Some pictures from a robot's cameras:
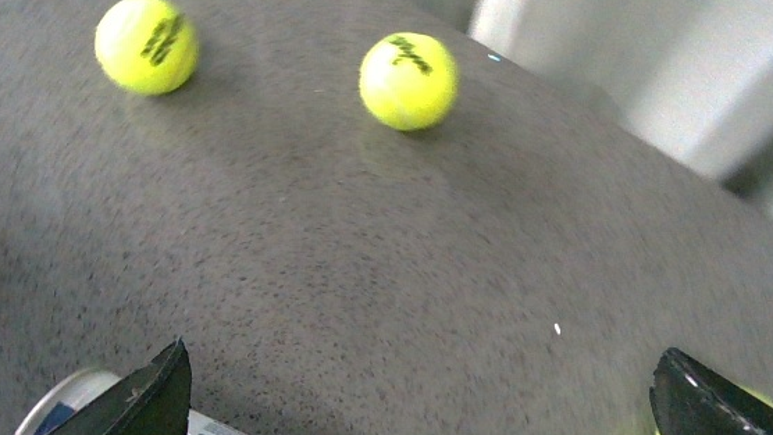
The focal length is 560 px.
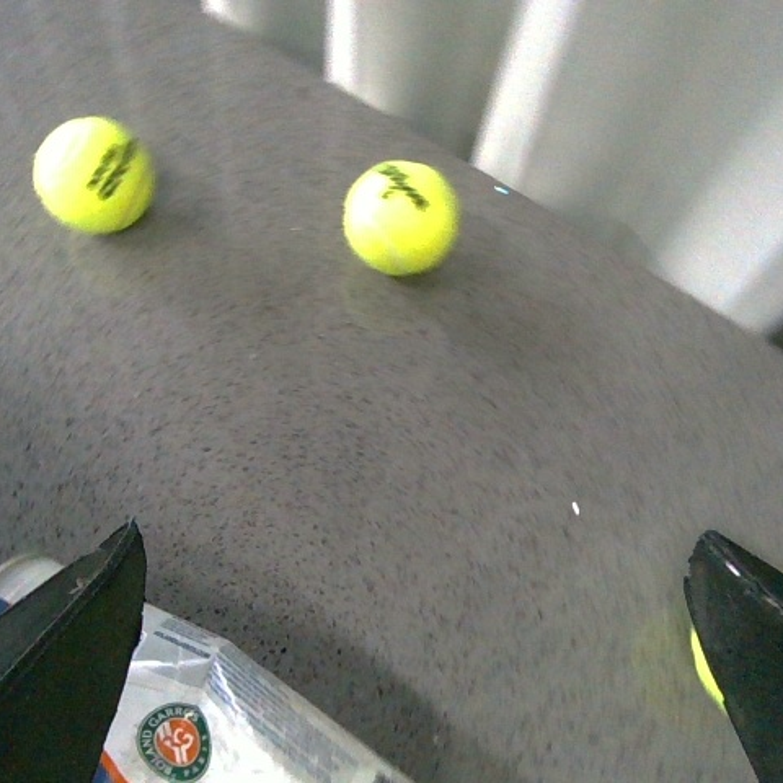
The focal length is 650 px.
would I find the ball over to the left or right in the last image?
left
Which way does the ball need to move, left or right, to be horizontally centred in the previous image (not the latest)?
right
